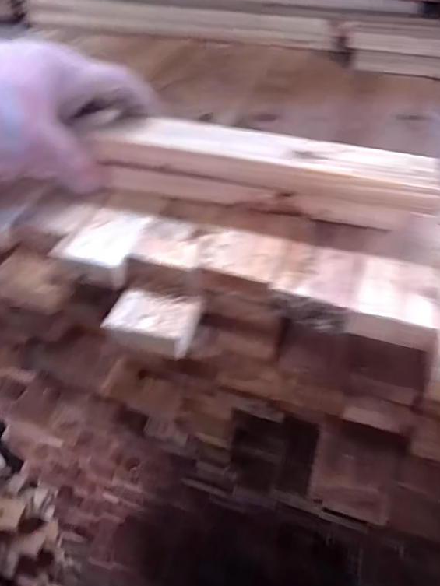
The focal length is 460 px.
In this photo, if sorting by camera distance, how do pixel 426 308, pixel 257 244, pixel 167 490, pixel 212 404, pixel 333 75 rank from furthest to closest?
pixel 167 490, pixel 333 75, pixel 212 404, pixel 257 244, pixel 426 308

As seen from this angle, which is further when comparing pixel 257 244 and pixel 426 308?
pixel 257 244

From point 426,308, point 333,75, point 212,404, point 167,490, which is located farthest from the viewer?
point 167,490

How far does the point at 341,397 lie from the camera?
297mm

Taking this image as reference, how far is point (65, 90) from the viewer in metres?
0.252

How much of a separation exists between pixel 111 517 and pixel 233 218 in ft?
2.168

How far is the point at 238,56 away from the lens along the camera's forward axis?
0.519 meters

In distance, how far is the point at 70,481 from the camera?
69.6 cm

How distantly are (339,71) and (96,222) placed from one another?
344 mm

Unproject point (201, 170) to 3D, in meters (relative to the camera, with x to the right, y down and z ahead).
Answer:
(-0.012, -0.078, 0.283)

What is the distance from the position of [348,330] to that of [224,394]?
0.156m

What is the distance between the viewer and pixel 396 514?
32.0 cm

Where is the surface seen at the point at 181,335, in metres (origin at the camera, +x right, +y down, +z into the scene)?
(-0.020, 0.021, 0.244)

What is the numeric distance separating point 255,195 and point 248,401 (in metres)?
0.165

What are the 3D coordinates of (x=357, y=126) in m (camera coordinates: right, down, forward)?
(0.117, -0.143, 0.378)

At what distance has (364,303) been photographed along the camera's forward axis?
0.765ft

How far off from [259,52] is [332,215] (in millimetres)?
349

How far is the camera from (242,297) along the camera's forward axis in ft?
0.863

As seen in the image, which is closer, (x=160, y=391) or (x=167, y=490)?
(x=160, y=391)

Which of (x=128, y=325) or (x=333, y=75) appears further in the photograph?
(x=333, y=75)

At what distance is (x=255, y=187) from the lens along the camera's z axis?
278 millimetres

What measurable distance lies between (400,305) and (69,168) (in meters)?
0.208

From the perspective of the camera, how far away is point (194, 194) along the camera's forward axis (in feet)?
0.972
